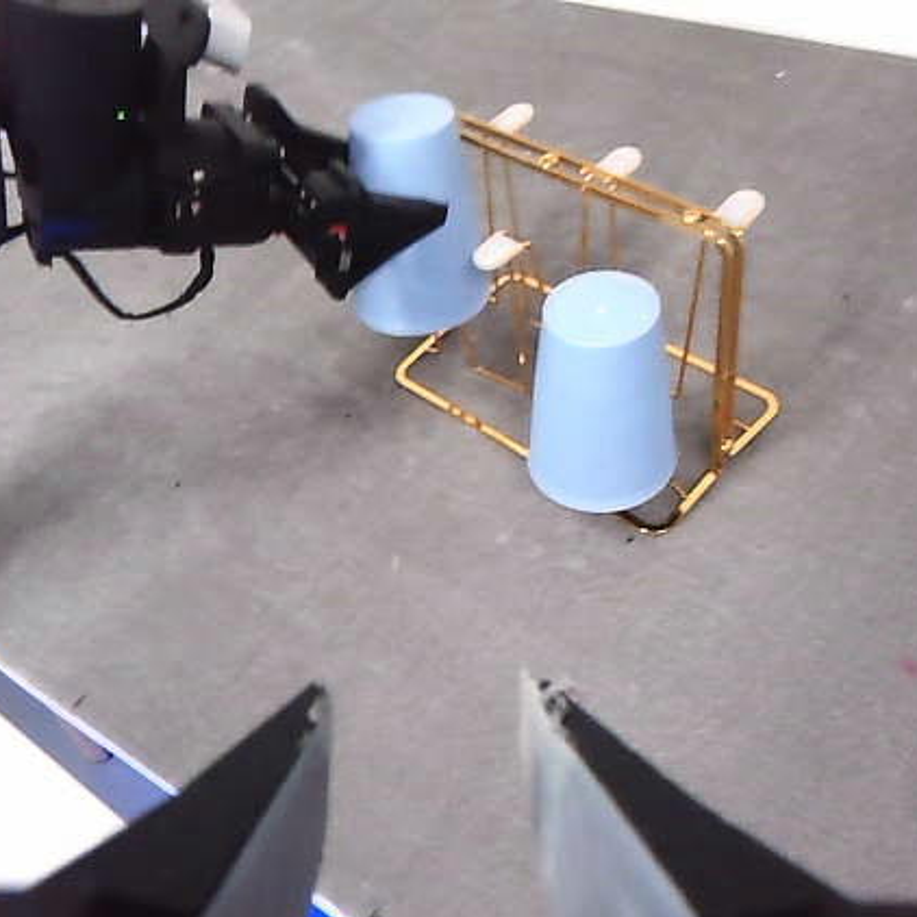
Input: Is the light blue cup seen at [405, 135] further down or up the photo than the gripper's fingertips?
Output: Up
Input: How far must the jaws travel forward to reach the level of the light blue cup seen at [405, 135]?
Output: 402 millimetres
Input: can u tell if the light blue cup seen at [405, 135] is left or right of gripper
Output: Left
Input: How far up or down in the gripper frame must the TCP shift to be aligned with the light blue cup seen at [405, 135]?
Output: 73 millimetres up
